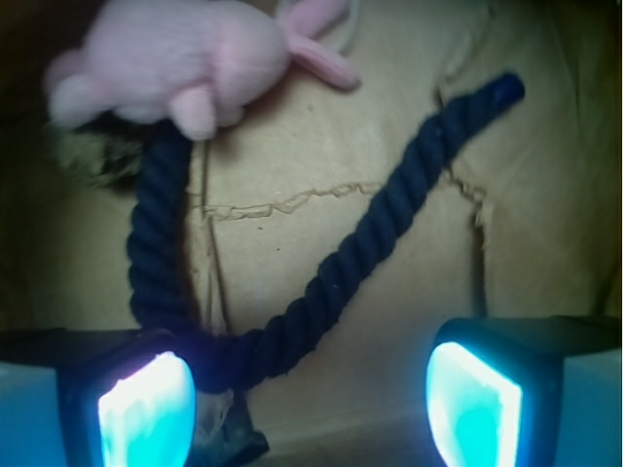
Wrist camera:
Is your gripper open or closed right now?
My gripper is open.
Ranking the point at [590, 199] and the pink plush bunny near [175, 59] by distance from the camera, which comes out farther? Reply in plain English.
The point at [590, 199], by depth.
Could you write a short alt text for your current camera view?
Robot gripper above a dark blue rope and a pink plush bunny on a worn brown surface.
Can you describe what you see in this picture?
A thick, dark blue twisted rope curves across a creased, brown cardboard-like surface, with a pink plush bunny at the upper left and two gripper fingers glowing bright cyan at the bottom.
